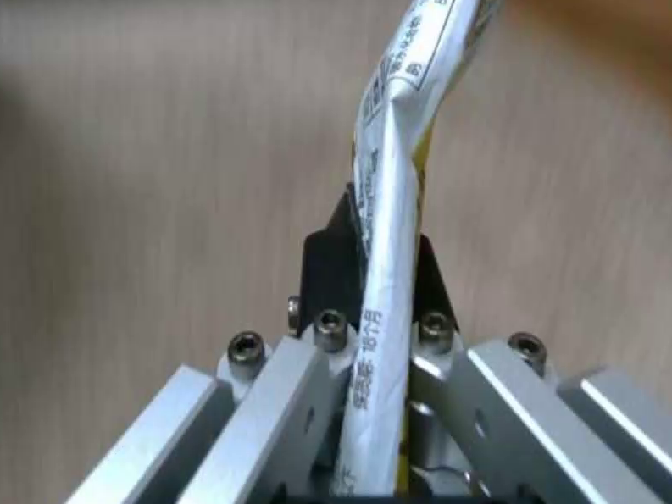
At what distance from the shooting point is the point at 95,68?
0.37 meters

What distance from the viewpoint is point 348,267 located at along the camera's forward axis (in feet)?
0.39

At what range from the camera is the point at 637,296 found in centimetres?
25.7

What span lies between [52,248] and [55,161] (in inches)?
3.07

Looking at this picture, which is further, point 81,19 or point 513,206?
point 81,19

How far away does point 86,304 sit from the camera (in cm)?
20.1

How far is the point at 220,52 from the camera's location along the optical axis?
429 millimetres

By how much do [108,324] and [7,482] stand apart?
0.06m

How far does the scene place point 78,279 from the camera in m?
0.21

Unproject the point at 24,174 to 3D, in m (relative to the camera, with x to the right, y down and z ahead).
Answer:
(-0.205, -0.038, 0.266)

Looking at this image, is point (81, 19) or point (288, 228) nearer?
point (288, 228)

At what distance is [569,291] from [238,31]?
39.4 cm

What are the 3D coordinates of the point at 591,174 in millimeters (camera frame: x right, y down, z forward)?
(216, -50, 351)

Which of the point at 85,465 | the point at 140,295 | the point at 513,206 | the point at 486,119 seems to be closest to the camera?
the point at 85,465

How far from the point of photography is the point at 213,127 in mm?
327

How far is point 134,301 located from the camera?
204mm

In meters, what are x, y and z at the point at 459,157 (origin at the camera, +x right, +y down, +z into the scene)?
(0.101, -0.059, 0.341)

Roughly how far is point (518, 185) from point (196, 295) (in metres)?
0.25

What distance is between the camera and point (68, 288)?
0.21 metres

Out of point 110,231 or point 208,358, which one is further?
point 110,231

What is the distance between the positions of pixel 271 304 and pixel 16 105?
0.26 m

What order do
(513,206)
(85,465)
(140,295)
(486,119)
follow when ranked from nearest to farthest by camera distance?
(85,465), (140,295), (513,206), (486,119)

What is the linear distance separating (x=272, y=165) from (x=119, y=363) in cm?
15.4
